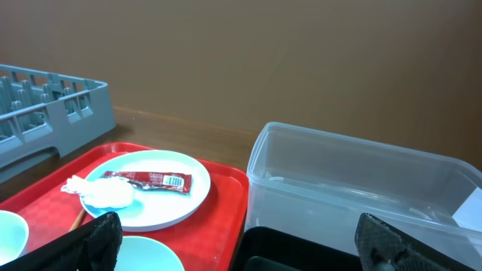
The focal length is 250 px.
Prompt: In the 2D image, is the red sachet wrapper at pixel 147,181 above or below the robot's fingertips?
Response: above

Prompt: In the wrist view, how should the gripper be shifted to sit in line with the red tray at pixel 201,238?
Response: left by 4.9cm, down by 17.8cm

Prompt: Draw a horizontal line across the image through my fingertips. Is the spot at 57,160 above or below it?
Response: above

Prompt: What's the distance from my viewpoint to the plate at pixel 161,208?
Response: 34.4cm

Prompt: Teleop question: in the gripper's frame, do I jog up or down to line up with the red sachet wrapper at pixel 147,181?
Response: down

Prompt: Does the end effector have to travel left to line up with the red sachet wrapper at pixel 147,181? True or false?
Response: true

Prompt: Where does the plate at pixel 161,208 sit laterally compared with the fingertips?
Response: left by 11.0cm

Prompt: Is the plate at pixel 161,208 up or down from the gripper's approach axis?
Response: down

